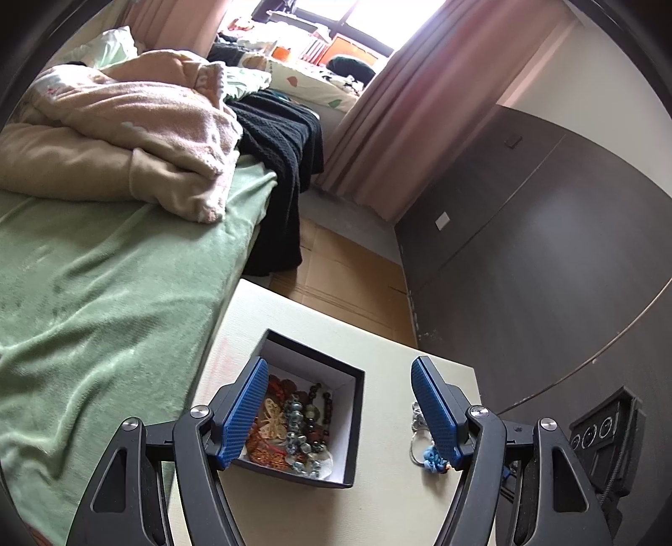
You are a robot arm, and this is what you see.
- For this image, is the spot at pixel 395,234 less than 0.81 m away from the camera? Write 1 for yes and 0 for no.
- 0
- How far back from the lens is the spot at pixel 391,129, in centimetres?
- 120.1 cm
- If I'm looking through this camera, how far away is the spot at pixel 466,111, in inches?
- 41.3 in
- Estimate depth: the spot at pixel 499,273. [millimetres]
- 816 mm
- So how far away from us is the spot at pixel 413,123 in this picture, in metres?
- 1.162 m
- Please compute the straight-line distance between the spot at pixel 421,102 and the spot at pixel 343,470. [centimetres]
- 153.7 cm
